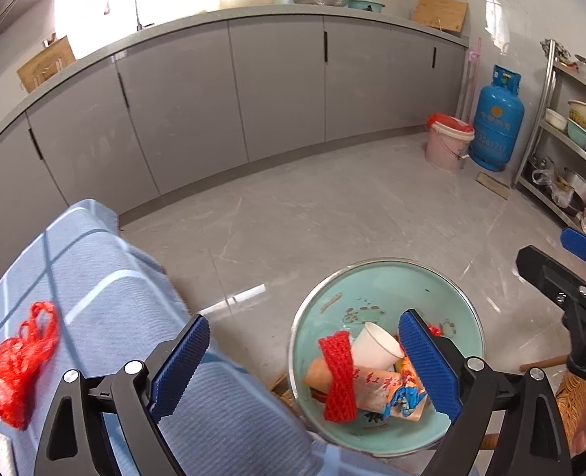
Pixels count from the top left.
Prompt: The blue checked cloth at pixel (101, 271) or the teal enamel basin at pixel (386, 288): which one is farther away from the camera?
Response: the teal enamel basin

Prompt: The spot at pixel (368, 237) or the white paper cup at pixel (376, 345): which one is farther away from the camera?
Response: the spot at pixel (368, 237)

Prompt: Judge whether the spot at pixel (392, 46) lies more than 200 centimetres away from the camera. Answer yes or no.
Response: no

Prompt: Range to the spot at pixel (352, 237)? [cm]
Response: ~86.1 centimetres

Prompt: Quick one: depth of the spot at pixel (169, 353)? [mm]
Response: ~77 millimetres

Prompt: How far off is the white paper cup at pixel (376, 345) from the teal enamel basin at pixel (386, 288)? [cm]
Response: ~7.6 centimetres

